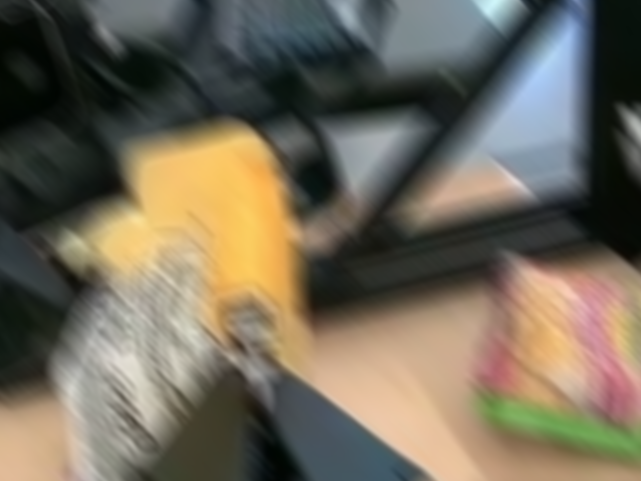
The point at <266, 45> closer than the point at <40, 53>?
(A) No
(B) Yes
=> (A)
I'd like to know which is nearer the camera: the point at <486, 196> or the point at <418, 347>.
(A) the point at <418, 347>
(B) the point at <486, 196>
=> (A)
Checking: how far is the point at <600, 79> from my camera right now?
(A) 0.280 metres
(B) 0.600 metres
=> (B)
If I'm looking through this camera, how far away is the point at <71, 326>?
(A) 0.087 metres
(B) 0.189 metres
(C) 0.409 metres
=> (B)
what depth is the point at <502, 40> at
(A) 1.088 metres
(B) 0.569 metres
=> (B)
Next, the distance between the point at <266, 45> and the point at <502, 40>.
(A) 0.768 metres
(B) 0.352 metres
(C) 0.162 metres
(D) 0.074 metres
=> (B)
